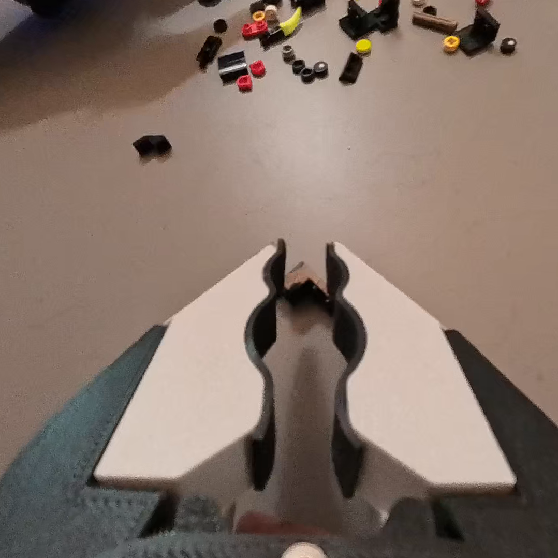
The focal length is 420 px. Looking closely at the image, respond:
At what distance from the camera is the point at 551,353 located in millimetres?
154

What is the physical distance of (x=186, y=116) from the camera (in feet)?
0.78

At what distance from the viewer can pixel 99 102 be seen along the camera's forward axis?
0.25m

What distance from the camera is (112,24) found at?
0.28 metres

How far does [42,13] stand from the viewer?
0.29 meters

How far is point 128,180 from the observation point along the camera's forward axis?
0.746 ft

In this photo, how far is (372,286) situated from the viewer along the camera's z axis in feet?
0.35

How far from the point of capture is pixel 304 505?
0.15 meters
